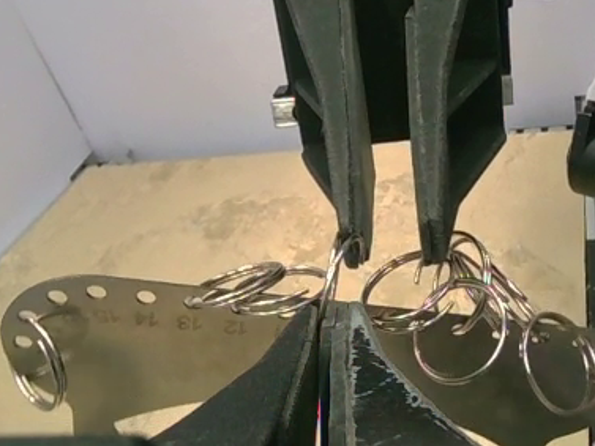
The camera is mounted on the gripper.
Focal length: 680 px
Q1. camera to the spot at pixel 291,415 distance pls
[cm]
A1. It's roughly 8.8 cm from the lens.

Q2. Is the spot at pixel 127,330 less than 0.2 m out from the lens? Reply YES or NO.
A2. YES

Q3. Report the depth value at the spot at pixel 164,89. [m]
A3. Around 0.980 m.

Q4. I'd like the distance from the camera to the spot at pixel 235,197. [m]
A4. Close to 0.853 m.

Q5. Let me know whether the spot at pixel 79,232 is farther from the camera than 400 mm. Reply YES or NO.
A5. YES

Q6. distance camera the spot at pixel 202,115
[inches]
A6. It's 38.9 in away.

